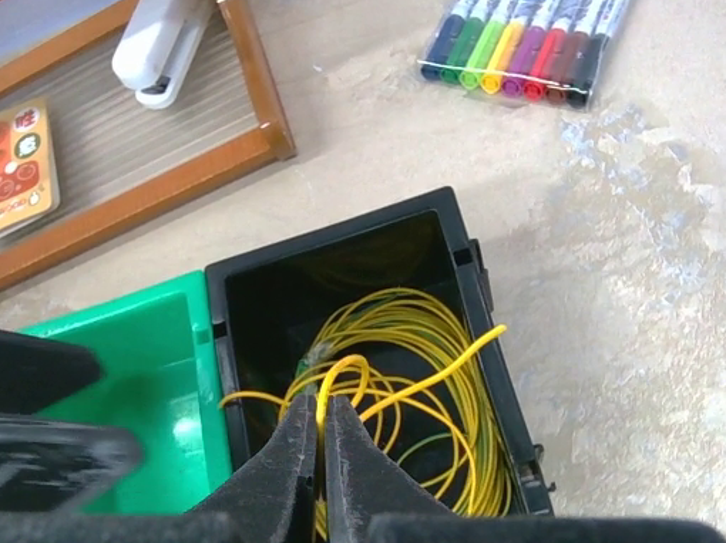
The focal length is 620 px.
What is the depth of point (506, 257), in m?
0.332
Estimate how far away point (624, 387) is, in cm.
29.5
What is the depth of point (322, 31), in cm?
41.8
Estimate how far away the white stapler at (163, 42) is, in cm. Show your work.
Physical size ≈ 4.4 cm
Edge pixels: (127, 27), (194, 56)
Apparent size = √((194 − 127)² + (56 − 27)²) = 73 px
Depth = focal length × physical size ÷ apparent size = 620 × 4.4 ÷ 73 = 37.4 cm
